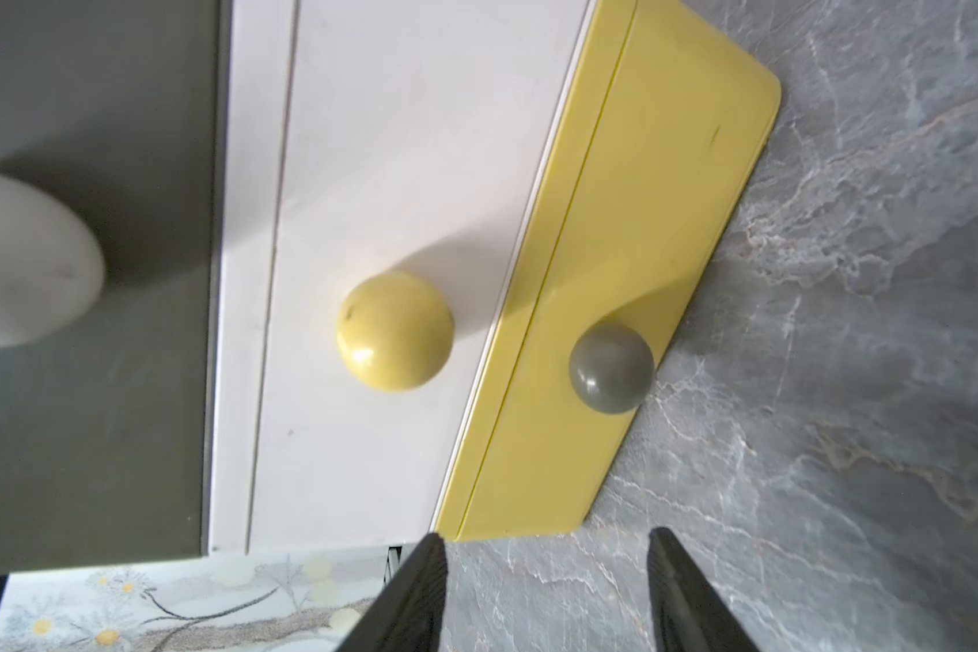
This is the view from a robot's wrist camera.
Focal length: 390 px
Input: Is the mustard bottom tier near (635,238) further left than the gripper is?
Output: No
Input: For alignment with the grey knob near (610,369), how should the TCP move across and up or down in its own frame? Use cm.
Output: You'd move 2.2cm to the right and 2.5cm up.
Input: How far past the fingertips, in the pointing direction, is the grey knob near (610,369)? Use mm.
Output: 42mm or so.
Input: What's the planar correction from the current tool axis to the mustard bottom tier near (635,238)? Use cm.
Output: It's 3.0cm to the right and 5.8cm up.
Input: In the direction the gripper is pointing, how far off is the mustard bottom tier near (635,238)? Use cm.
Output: Still 6.3cm.
